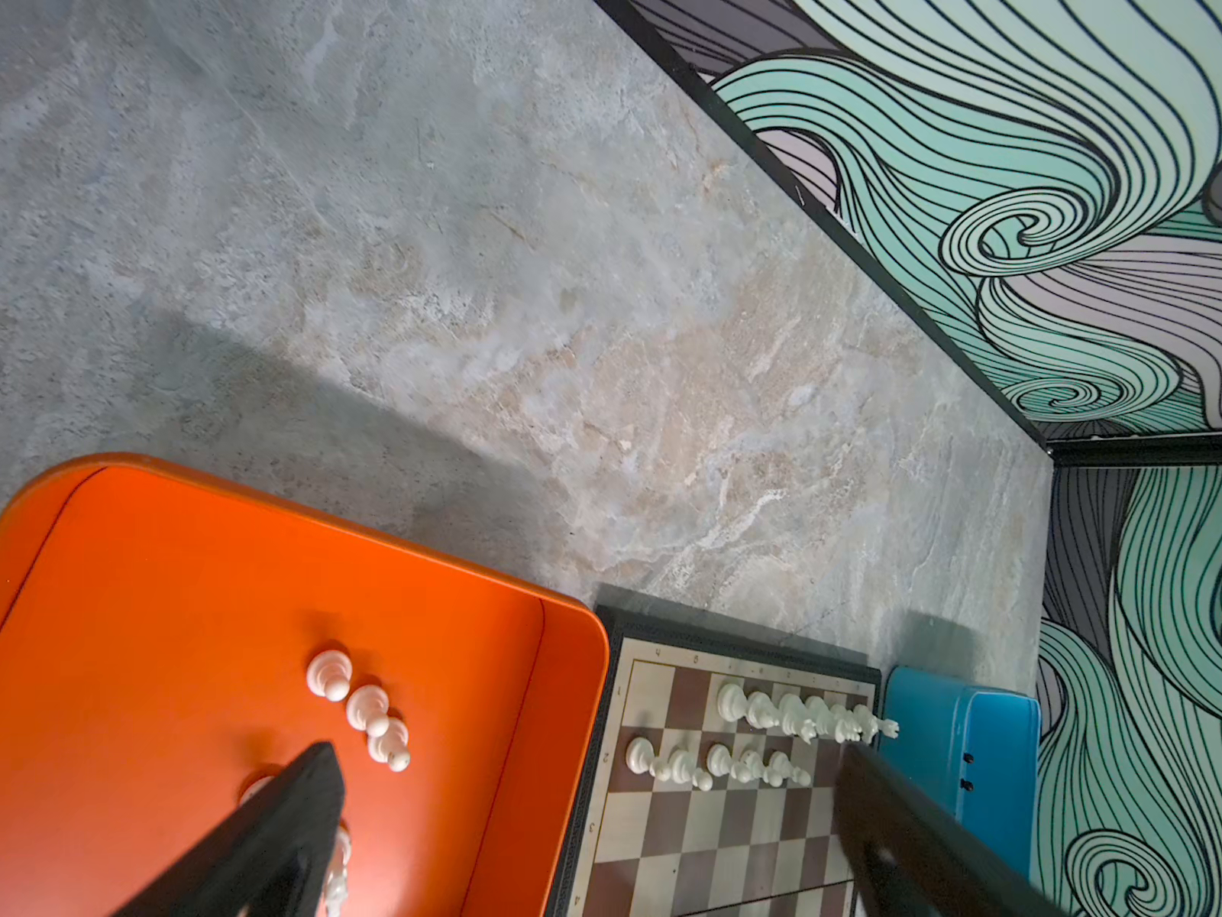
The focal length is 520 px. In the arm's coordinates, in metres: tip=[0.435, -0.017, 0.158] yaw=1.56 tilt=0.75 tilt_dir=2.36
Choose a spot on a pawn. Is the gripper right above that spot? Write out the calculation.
Pawn: pixel (386, 746)
Going straight down, the gripper lands at: (391, 616)
Offset right in the image ≈ -0.004 m
Offset up in the image ≈ -0.046 m
Image right, in the arm's axes = (cos(yaw), sin(yaw)) = (cos(1.56), sin(1.56)) = (0.011, 1.000)
Image up, in the arm's axes = (-sin(yaw), cos(yaw)) = (-1.000, 0.011)
Move = offset right × image right + offset up × image up = -0.004 × (0.011, 1.000) + (-0.046) × (-1.000, 0.011) = (0.046, -0.005) m
Target = tip + move = (0.435, -0.017) + (0.046, -0.005) = (0.481, -0.022) m
Distance to move = √(0.046² + (-0.005)²) = 0.046 m
Lined up (within 0.02 m)? 0.046 ≥ 0.02, so no
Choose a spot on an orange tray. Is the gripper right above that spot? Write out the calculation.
Orange tray: pixel (111, 695)
Going straight down, the gripper lands at: (391, 616)
Offset right in the image ≈ -0.088 m
Offset up in the image ≈ -0.013 m
Image right, in the arm's axes = (cos(yaw), sin(yaw)) = (cos(1.56), sin(1.56)) = (0.011, 1.000)
Image up, in the arm's axes = (-sin(yaw), cos(yaw)) = (-1.000, 0.011)
Move = offset right × image right + offset up × image up = -0.088 × (0.011, 1.000) + (-0.013) × (-1.000, 0.011) = (0.012, -0.088) m
Target = tip + move = (0.435, -0.017) + (0.012, -0.088) = (0.447, -0.105) m
Distance to move = √(0.012² + (-0.088)²) = 0.089 m
Lined up (within 0.02 m)? 0.089 ≥ 0.02, so no
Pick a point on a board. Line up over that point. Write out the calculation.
Board: pixel (737, 848)
Going straight down, the gripper lands at: (391, 616)
Offset right in the image ≈ 0.204 m
Offset up in the image ≈ -0.156 m
Image right, in the arm's axes = (cos(yaw), sin(yaw)) = (cos(1.56), sin(1.56)) = (0.011, 1.000)
Image up, in the arm's axes = (-sin(yaw), cos(yaw)) = (-1.000, 0.011)
Move = offset right × image right + offset up × image up = 0.204 × (0.011, 1.000) + (-0.156) × (-1.000, 0.011) = (0.158, 0.202) m
Target = tip + move = (0.435, -0.017) + (0.158, 0.202) = (0.593, 0.185) m
Distance to move = √(0.158² + 0.202²) = 0.256 m
Lined up before moving (within 0.02 m)? 0.256 ≥ 0.02, so no
